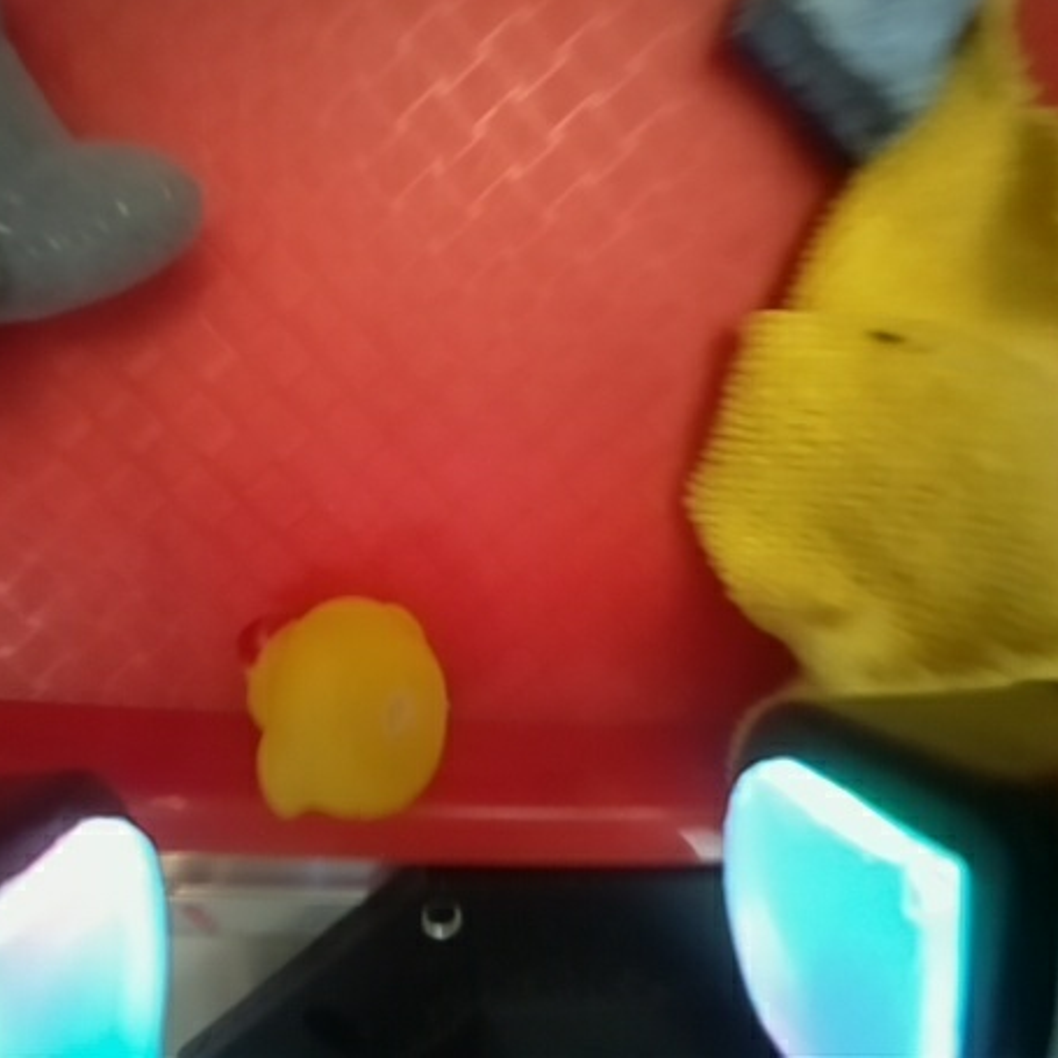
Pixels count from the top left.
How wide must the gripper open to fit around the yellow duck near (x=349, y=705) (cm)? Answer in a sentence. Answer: To fit around the yellow duck near (x=349, y=705), the fingers should spread 2.9 cm.
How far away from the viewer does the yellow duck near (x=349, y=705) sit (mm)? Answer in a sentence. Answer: Seen from the camera, the yellow duck near (x=349, y=705) lies at a depth of 108 mm.
